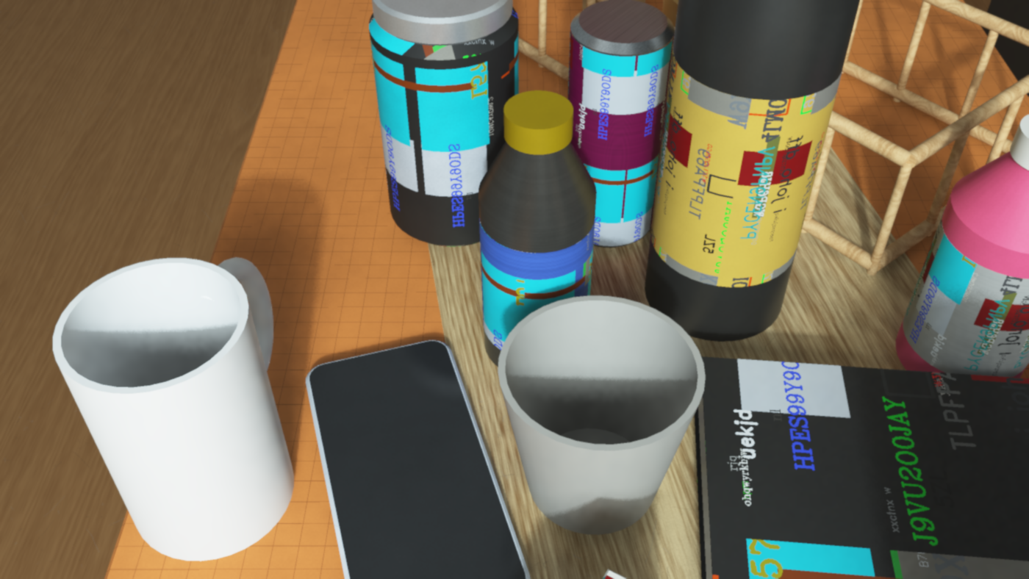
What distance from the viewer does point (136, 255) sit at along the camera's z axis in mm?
1630

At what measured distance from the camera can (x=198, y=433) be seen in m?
0.381

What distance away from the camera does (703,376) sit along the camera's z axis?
1.331 ft

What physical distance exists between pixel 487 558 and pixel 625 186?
0.728 feet

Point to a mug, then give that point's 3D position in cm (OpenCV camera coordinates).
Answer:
(195, 425), at (-12.1, 5.2, 37.8)

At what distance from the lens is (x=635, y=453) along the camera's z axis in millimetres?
384

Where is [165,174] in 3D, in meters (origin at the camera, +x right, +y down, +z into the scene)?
(-0.627, -0.207, 1.787)

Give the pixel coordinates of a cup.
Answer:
[600,399]

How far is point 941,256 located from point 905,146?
0.213 meters

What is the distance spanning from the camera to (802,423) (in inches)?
17.66

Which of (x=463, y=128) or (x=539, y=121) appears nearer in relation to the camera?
(x=539, y=121)

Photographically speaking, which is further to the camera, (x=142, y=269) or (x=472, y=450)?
(x=472, y=450)

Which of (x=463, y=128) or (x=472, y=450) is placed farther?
(x=463, y=128)

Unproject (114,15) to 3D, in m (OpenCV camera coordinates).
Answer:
(-0.890, -0.611, 2.210)

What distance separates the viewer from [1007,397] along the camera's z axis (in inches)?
18.07

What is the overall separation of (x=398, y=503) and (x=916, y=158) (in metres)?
0.312

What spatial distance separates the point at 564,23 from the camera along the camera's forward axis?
2.536ft

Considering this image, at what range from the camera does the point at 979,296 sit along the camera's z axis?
45.4 cm

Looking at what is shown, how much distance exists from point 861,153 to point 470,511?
372mm
